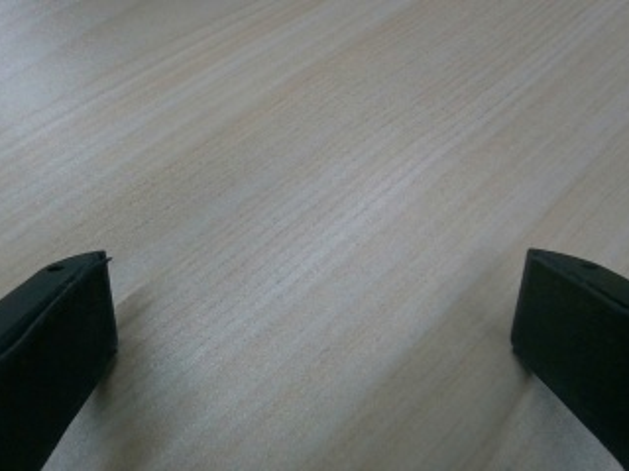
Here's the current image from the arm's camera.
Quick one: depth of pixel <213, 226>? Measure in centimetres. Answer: about 11.2 centimetres
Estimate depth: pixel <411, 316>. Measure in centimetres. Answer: about 10.5 centimetres
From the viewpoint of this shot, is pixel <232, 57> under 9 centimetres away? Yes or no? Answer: no
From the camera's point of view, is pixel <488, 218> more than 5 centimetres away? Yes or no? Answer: yes
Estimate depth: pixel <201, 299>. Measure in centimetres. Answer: about 10.2 centimetres
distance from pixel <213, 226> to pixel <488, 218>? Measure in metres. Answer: about 0.074 metres
